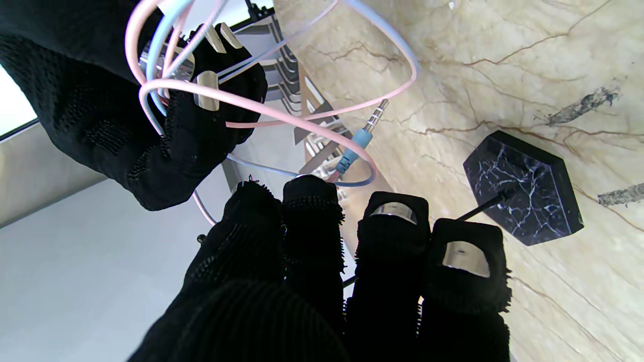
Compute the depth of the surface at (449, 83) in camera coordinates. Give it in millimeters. 245 millimeters
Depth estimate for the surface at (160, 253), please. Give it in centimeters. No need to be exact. 59 centimeters
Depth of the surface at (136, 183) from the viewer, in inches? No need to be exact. 4 inches
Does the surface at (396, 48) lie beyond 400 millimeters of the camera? no
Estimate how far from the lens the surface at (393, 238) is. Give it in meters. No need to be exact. 0.09 meters
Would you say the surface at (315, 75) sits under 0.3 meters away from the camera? no
